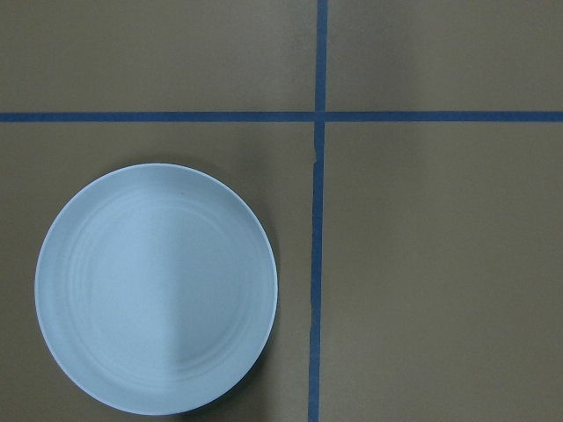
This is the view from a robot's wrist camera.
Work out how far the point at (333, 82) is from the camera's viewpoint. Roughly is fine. 40 cm
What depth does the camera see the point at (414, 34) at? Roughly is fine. 39 cm
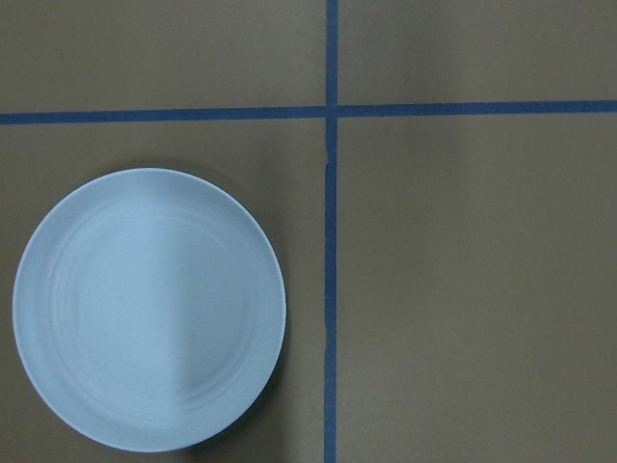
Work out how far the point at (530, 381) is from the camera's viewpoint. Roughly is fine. 37 cm
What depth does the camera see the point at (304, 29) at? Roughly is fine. 39 cm
